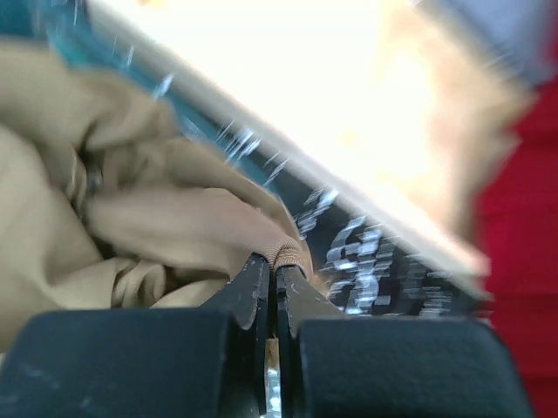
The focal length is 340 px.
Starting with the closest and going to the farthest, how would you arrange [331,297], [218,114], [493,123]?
[218,114], [331,297], [493,123]

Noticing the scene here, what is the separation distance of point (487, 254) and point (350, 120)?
22.1cm

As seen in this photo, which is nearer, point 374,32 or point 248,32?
point 248,32

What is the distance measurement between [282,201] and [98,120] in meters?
0.19

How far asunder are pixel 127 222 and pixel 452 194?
393mm

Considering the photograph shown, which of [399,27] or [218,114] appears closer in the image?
[218,114]

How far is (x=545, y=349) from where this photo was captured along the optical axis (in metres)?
0.34

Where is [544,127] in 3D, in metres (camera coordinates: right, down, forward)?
(0.305, -0.098, 0.388)

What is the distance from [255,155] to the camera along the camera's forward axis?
35.7 cm

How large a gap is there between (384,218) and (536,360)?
8.20 inches

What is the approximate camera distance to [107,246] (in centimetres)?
25.9

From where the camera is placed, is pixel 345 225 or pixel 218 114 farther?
pixel 345 225

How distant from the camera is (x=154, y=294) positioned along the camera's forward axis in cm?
24.3

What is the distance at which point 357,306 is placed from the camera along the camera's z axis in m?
0.38

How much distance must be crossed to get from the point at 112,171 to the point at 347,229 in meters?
0.25

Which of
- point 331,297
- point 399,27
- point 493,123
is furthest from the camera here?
point 493,123

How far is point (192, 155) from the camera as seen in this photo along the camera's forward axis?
256 mm

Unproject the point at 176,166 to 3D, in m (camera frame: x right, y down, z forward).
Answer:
(-0.079, -0.035, 0.258)

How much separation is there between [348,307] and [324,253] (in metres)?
0.07

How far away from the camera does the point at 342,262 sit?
38.0cm

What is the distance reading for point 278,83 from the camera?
37.2 centimetres

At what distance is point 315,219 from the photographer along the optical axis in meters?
0.37

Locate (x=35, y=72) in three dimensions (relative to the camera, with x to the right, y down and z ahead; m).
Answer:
(-0.187, -0.106, 0.256)
